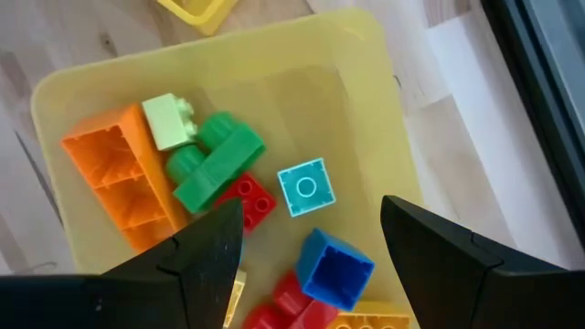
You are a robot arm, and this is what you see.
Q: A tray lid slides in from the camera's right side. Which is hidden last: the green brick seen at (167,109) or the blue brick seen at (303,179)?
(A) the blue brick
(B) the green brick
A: (B)
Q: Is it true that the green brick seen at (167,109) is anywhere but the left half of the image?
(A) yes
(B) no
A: (B)
